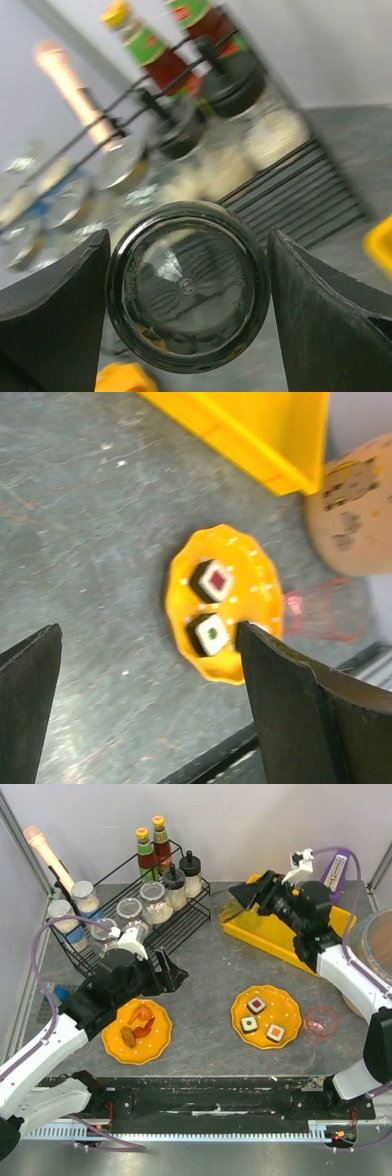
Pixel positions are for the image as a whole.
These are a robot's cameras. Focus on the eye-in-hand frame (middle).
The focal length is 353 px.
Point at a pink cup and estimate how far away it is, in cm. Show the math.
Position in the image: (326, 608)
Opposite edges: (325, 582), (325, 638)
Size in the image = 638 - 582 = 56 px
Real size ~ 9.4 cm
Depth = focal length * real size / size in the image = 353 * 9.4 / 56 = 59.3 cm
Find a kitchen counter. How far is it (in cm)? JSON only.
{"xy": [49, 531], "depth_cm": 34.4}
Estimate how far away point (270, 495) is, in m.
0.546
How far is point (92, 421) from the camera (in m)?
0.387
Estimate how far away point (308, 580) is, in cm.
57.6
